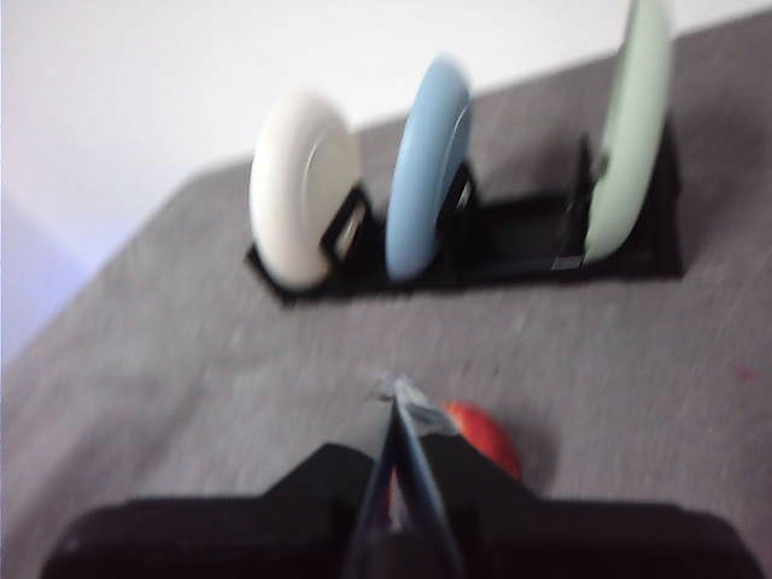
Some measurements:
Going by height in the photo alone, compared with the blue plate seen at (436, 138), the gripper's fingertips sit lower.
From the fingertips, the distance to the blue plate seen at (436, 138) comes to 29 cm.
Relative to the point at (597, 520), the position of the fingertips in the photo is higher.
